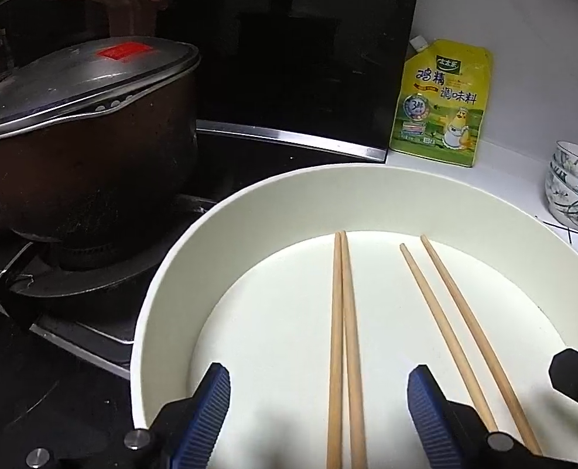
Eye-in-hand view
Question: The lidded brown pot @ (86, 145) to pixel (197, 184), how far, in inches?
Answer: The distance is about 4.4 in.

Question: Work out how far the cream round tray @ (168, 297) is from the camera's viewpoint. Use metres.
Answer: 0.167 m from the camera.

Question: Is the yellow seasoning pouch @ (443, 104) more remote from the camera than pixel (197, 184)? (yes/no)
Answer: Yes

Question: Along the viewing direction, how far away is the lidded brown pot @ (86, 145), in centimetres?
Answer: Looks like 17.9 cm.

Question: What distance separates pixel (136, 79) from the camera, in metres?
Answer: It's about 0.181 m away.

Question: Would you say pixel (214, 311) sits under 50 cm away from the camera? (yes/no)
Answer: Yes

